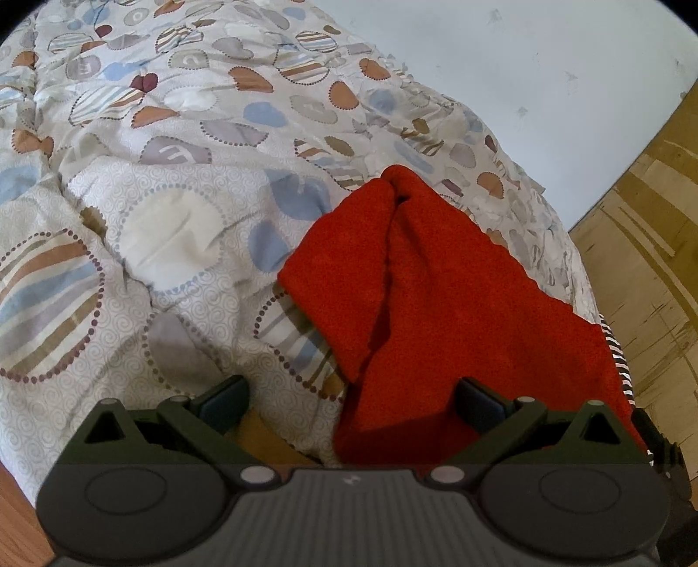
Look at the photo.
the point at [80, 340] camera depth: 10.3 centimeters
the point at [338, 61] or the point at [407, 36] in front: the point at [338, 61]
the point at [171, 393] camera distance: 11.3 centimeters
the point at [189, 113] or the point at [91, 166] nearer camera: the point at [91, 166]
